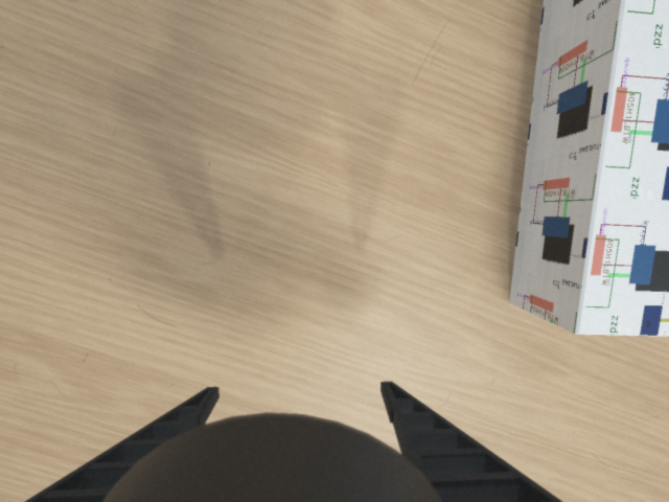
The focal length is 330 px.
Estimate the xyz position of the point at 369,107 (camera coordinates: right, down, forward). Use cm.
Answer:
(1.6, -6.6, 15.0)

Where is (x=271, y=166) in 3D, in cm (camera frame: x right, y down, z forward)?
(-2.9, -3.9, 15.0)

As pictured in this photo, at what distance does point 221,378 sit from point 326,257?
79mm

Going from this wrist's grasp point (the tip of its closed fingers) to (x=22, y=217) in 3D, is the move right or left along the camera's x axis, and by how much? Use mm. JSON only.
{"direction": "left", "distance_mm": 126}

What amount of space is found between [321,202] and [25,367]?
0.523 feet

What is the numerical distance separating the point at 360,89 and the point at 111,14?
110 mm

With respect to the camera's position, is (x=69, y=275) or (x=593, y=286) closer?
(x=593, y=286)

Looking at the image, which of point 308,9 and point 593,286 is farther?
point 308,9

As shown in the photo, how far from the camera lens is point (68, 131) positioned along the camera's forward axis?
0.143m

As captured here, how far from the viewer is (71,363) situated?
0.509ft

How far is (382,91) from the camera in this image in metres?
0.149

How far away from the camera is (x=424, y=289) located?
0.161 metres

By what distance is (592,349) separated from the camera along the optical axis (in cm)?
17.1

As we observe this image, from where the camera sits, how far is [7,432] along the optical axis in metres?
0.157

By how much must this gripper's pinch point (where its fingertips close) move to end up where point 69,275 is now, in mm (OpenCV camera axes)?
(-109, -40, 28)

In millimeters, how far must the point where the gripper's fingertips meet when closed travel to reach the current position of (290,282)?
51

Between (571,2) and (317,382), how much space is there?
0.197 m

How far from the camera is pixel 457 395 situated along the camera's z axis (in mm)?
169

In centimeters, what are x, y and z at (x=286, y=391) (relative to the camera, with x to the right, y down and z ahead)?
(-2.4, 7.0, 16.3)

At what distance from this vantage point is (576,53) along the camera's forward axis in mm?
127

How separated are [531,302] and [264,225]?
126mm

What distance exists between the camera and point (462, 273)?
0.530 feet

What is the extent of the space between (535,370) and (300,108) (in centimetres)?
17.6

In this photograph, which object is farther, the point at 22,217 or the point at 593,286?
the point at 22,217
